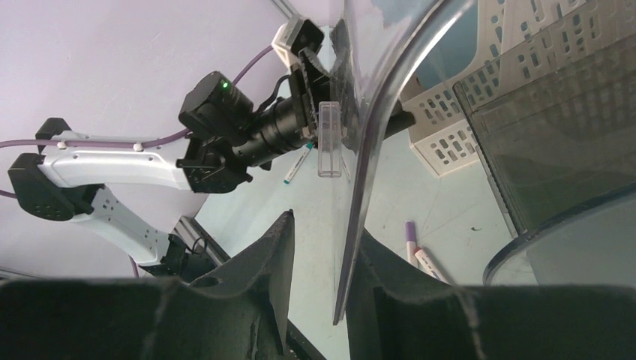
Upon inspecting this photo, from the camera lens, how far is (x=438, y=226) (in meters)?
0.444

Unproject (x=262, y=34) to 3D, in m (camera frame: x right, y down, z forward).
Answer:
(-0.185, -0.459, 1.016)

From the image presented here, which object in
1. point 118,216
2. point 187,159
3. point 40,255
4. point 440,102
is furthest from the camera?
point 40,255

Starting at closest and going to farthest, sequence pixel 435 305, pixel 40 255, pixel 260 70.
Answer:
pixel 435 305 → pixel 40 255 → pixel 260 70

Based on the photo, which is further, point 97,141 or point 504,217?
point 97,141

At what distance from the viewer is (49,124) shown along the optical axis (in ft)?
1.406

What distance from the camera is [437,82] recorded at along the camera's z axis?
470mm

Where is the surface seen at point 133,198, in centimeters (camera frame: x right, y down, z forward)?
(-53.0, 5.1, 91.1)

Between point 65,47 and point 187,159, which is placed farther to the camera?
point 65,47

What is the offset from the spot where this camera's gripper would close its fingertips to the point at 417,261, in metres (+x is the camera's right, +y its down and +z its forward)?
(0.131, 0.092, 0.285)

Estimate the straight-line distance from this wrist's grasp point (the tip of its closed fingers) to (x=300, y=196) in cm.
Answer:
52.1

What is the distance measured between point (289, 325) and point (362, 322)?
498 mm

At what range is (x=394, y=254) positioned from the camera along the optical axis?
3.71 inches

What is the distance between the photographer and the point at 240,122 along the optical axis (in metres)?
0.359

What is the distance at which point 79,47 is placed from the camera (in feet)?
2.487

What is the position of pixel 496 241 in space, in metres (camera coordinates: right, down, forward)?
(0.210, 0.074, 0.385)

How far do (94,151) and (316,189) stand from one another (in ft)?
1.222

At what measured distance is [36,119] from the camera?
2.441ft

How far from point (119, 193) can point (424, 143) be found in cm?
83.6

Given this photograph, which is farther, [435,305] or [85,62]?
[85,62]

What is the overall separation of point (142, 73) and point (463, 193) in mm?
837

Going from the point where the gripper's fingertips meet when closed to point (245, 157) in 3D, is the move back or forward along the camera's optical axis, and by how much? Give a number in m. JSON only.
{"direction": "forward", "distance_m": 0.246}

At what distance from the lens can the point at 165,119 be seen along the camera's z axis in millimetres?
908

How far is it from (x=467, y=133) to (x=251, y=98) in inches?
31.00

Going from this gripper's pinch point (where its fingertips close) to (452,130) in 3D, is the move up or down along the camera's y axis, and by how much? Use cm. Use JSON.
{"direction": "up", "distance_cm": 8.0}

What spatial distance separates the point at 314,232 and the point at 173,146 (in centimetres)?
28.8

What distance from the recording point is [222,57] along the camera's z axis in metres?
0.962
